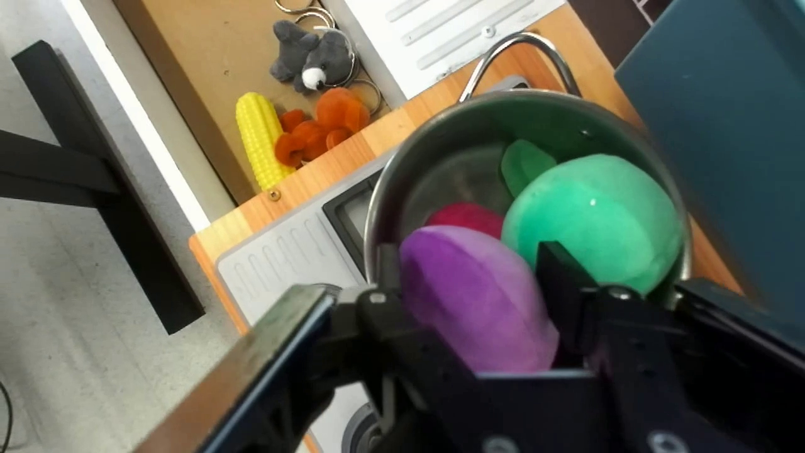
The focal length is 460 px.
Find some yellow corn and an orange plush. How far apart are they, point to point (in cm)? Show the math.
Yellow corn: at (255, 114), depth ≈ 35.8 cm
Orange plush: at (314, 136), depth ≈ 34.1 cm
Gap across the image ≈ 5.3 cm
Depth gap = 35.8 - 34.1 = 1.7 cm
Total distance = sqrt(gap across the image^2 + depth gap^2) = sqrt(5.3^2 + 1.7^2) = 5.6 cm
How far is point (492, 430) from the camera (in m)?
0.07
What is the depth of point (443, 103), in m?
0.28
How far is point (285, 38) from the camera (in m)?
0.35
